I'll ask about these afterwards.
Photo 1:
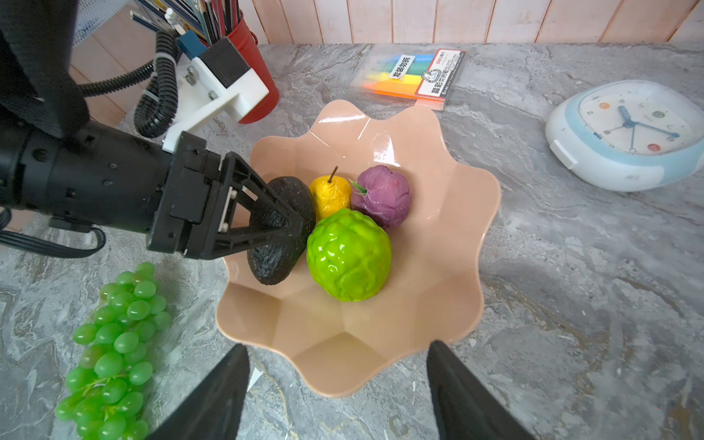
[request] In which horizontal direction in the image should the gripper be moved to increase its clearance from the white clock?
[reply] left
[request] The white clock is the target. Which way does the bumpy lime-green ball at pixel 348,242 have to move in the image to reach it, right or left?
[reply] right
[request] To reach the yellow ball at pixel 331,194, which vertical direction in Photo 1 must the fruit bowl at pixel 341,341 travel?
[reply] up
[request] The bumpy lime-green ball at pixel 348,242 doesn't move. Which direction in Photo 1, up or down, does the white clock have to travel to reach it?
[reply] down
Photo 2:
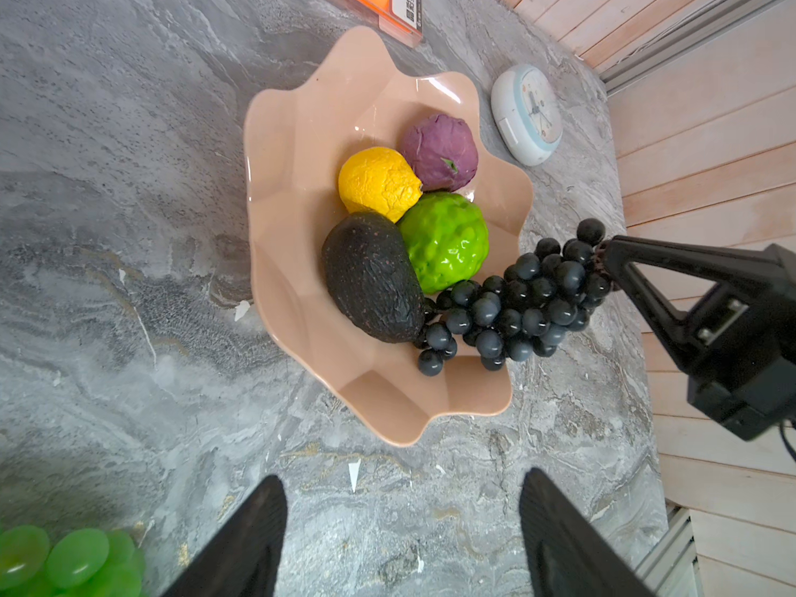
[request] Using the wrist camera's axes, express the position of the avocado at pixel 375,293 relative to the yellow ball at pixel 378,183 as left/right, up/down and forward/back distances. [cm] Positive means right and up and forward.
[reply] [-0.1, -6.8, -2.1]
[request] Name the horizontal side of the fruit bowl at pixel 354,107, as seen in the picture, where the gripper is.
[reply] right
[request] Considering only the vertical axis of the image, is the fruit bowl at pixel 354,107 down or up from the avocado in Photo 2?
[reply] up
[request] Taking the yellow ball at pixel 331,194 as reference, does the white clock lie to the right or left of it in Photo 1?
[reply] right
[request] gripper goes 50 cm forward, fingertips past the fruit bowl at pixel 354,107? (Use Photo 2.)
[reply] yes
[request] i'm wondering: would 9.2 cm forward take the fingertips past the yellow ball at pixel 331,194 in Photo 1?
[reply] no
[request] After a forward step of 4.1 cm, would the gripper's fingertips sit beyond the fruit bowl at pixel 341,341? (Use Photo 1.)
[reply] no
